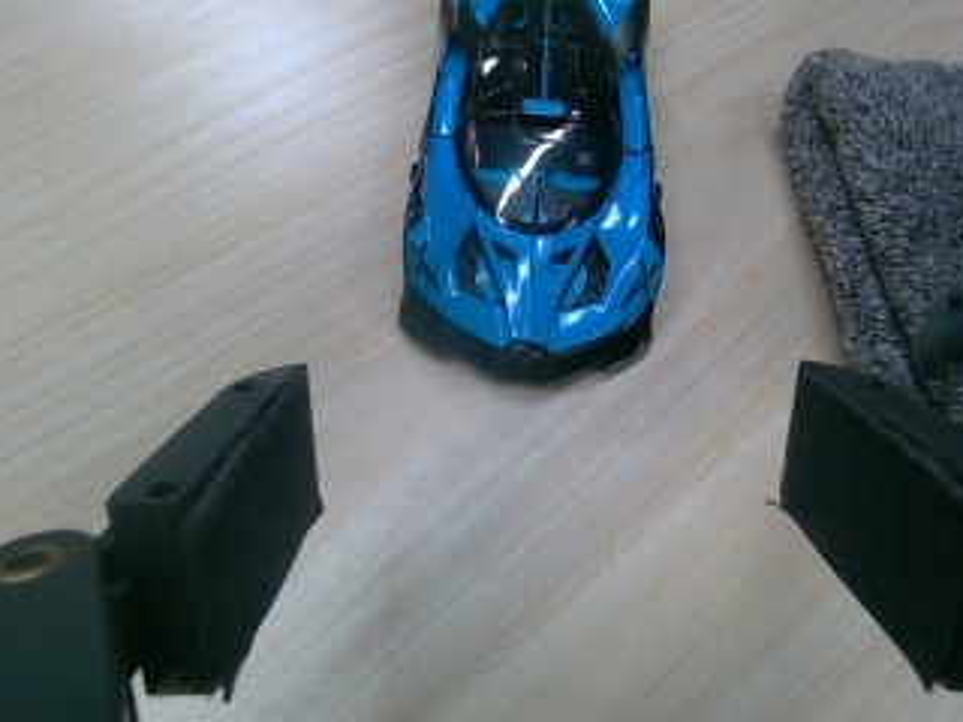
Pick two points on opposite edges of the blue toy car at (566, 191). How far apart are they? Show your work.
True size ≈ 6.4 cm
Edge pixels: (410, 191), (657, 191)
Apparent size = 657 - 410 = 247 px
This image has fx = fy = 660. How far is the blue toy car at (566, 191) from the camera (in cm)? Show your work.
Depth = focal length * true size / apparent size = 660 * 6.4 / 247 = 17.1 cm
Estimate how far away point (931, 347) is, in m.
0.15
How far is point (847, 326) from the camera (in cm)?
18.0
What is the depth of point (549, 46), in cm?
18.5
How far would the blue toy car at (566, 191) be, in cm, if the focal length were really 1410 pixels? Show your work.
Depth = focal length * true size / apparent size = 1410 * 6.4 / 247 = 36.5 cm
